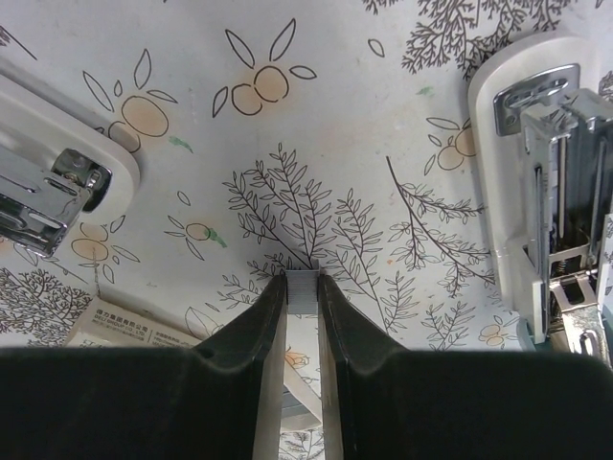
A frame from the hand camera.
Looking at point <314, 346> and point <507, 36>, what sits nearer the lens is point <507, 36>.
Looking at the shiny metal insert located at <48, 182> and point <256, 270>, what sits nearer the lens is the shiny metal insert located at <48, 182>.
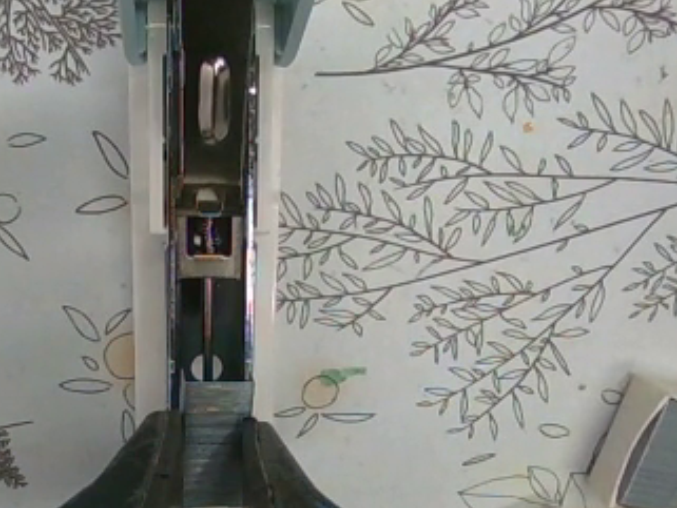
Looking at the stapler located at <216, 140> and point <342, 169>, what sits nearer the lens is the stapler located at <216, 140>.
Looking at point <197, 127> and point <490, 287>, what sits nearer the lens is point <197, 127>.
